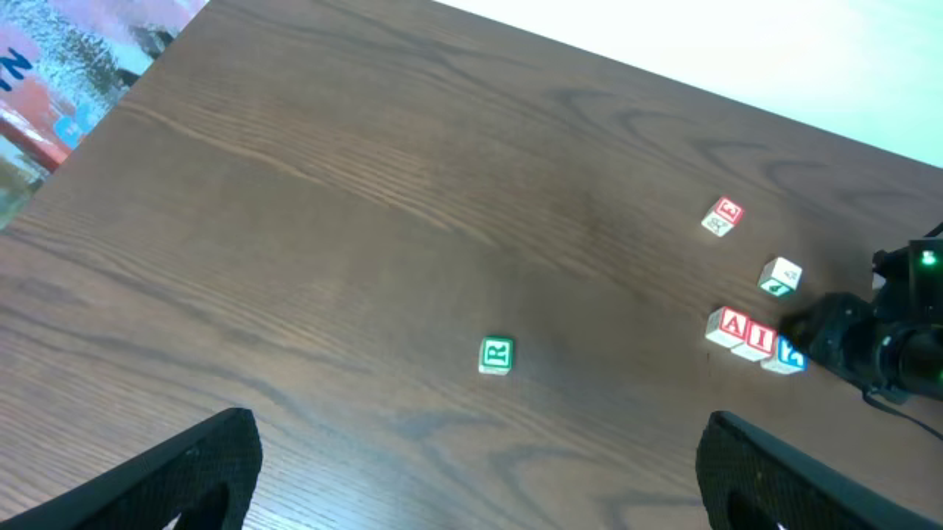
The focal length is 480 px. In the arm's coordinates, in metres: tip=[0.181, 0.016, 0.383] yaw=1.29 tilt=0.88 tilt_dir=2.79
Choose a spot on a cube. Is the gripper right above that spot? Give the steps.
Cube: pixel (495, 354)
Spot straight below the gripper: (432, 468)
Gap right in the image ≈ 0.056 m
Gap up in the image ≈ 0.105 m
Image right, in the arm's axes = (cos(yaw), sin(yaw)) = (cos(1.29), sin(1.29)) = (0.277, 0.961)
Image up, in the arm's axes = (-sin(yaw), cos(yaw)) = (-0.961, 0.277)
Move = gap right · image right + gap up · image up = 0.056 · (0.277, 0.961) + 0.105 · (-0.961, 0.277) = (-0.085, 0.083) m
New position = tip + move = (0.181, 0.016) + (-0.085, 0.083) = (0.096, 0.099) m
Distance to move = √((-0.085)² + 0.083²) = 0.119 m
Lined up (within 0.02 m)? 0.119 ≥ 0.02, so no
